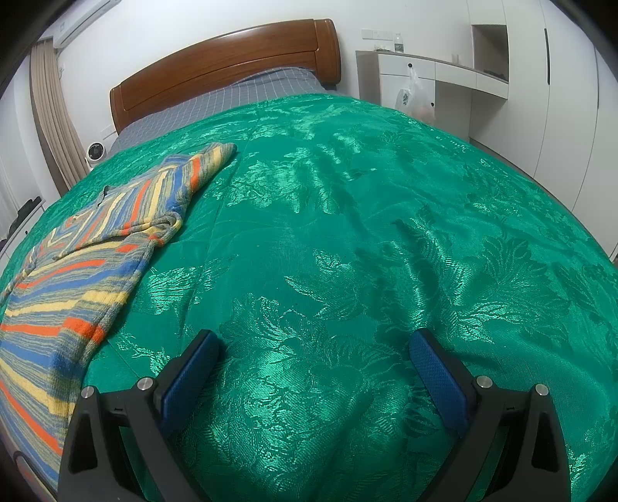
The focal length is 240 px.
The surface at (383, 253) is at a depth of 5.0 inches.
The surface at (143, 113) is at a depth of 47.4 inches.
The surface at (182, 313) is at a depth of 4.7 inches.
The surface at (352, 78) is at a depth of 56.3 inches.
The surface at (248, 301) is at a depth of 4.8 inches.
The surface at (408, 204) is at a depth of 5.6 inches.
